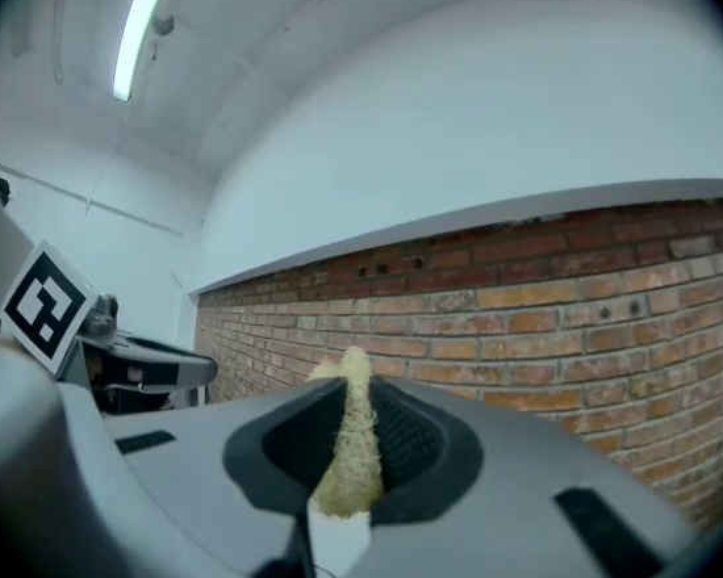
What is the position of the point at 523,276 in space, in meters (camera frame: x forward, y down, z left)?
(0.385, -0.024, -0.376)

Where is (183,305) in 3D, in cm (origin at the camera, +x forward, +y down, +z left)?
(178.2, 21.1, 199.0)

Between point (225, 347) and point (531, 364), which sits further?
point (225, 347)

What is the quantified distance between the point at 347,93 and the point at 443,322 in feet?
3.634

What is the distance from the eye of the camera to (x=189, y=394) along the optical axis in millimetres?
1585

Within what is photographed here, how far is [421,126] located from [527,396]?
2.379 feet

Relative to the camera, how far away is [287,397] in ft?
0.257

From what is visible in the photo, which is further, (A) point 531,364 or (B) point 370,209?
(B) point 370,209

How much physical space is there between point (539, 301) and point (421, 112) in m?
0.604

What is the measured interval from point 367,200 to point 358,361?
1.578 feet

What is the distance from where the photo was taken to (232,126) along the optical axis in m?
1.456

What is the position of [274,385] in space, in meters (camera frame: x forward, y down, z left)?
(0.805, 0.436, 0.388)

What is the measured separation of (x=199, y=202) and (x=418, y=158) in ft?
9.080

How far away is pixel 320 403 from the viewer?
8.4 cm

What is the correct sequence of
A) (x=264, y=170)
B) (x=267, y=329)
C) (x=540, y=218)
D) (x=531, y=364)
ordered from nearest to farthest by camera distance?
(x=531, y=364), (x=540, y=218), (x=267, y=329), (x=264, y=170)

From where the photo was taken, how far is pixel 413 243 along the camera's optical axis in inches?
22.25

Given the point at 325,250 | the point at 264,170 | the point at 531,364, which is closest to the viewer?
the point at 531,364

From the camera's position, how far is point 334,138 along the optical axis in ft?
2.206

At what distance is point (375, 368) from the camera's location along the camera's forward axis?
0.558 metres

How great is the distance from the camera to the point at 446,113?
0.402m

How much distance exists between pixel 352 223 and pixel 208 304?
183.5 cm

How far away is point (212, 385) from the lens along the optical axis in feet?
4.114

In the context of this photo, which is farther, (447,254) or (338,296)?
(338,296)
